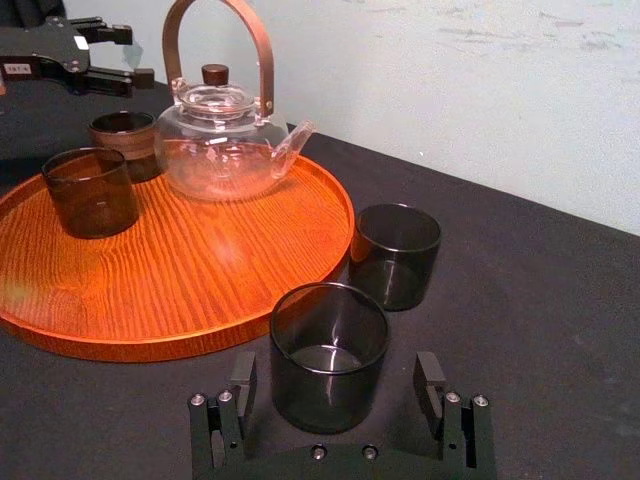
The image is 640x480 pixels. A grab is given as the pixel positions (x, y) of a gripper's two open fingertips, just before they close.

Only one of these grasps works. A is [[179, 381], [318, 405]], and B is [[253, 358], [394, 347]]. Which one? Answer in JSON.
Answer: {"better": "B", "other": "finger_hits_object"}

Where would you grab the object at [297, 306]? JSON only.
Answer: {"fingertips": [[253, 348], [400, 366]]}

